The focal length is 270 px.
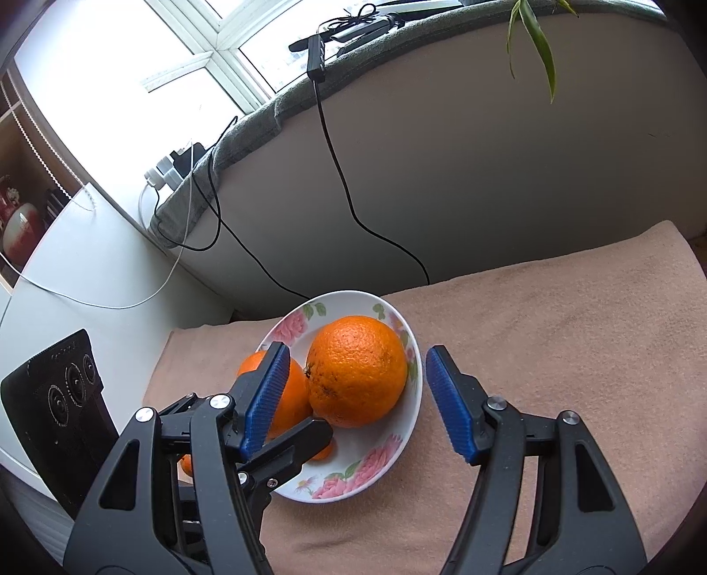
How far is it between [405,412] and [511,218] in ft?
0.931

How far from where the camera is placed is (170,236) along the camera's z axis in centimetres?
46.0

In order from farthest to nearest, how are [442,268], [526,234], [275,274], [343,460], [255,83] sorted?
1. [255,83]
2. [275,274]
3. [442,268]
4. [526,234]
5. [343,460]

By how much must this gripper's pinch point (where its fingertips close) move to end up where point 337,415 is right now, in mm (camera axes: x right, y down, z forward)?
(-11, 42, 12)

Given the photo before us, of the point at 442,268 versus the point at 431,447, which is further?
the point at 442,268

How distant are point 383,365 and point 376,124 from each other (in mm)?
238

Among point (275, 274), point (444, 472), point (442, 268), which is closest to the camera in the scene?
point (444, 472)

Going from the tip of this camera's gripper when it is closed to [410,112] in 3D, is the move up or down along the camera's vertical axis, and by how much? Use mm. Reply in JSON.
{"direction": "up", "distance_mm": 207}

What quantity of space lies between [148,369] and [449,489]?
59.9cm

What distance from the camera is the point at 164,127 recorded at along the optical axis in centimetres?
52.5

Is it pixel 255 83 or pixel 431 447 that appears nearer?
pixel 431 447

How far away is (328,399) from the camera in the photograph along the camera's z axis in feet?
0.462

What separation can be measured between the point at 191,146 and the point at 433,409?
53.4 cm

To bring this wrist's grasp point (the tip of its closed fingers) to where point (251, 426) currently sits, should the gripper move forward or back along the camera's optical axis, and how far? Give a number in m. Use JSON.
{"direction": "back", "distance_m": 0.062}

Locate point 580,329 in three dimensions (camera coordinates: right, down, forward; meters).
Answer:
(0.153, 0.034, 0.135)

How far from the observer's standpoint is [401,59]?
194mm

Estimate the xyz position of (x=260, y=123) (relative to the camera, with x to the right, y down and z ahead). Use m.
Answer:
(-0.112, -0.183, 0.268)

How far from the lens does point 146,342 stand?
45.0cm

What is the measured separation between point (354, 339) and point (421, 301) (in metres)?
0.098

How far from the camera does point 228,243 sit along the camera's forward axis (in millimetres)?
441

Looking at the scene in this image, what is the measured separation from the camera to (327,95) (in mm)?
235

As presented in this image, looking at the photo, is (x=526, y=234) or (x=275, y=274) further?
(x=275, y=274)

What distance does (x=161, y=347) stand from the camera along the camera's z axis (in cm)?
48.0

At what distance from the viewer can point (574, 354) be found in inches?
5.10

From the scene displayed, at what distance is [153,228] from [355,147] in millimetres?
463

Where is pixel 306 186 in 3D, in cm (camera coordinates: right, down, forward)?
(-6.1, -11.7, 32.9)

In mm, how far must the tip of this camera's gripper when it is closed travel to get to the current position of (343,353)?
17
